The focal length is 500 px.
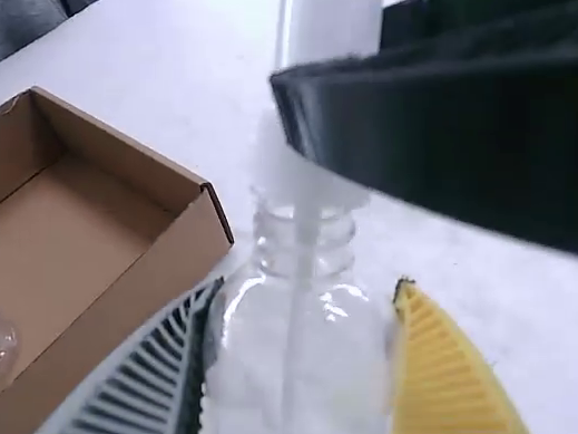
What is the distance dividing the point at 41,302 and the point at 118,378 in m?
0.213

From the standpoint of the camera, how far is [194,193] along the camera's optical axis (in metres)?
0.245

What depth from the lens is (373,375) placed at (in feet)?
0.350

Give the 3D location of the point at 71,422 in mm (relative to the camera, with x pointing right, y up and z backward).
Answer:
(-35, -33, -80)

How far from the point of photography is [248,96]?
368mm

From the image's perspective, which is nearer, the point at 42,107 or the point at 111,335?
the point at 111,335

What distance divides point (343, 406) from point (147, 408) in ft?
0.136

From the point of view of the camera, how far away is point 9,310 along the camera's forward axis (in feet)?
0.905

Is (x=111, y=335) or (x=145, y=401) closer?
(x=145, y=401)

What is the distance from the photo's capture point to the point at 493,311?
0.235 m

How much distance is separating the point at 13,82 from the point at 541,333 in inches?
17.07

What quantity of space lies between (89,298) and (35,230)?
7.2 cm

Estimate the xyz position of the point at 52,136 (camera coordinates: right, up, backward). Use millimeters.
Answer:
(-158, 54, -335)

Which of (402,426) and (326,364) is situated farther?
(326,364)

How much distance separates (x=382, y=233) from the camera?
27.2 centimetres

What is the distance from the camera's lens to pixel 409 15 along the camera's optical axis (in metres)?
0.098

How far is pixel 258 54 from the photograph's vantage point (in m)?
0.403
